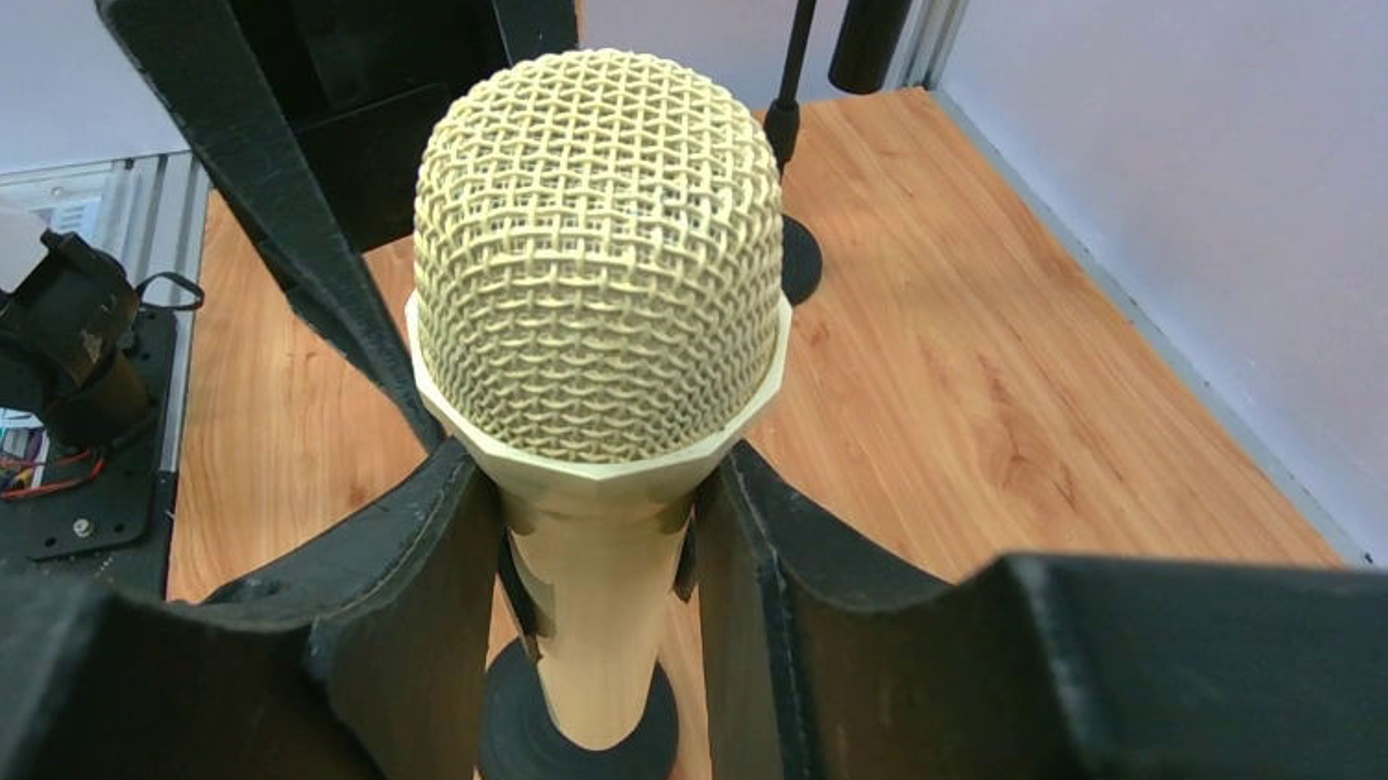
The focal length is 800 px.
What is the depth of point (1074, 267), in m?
0.646
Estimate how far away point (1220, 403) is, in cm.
57.7
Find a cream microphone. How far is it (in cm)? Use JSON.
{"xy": [601, 311], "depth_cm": 8.1}
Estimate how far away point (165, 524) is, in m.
0.498
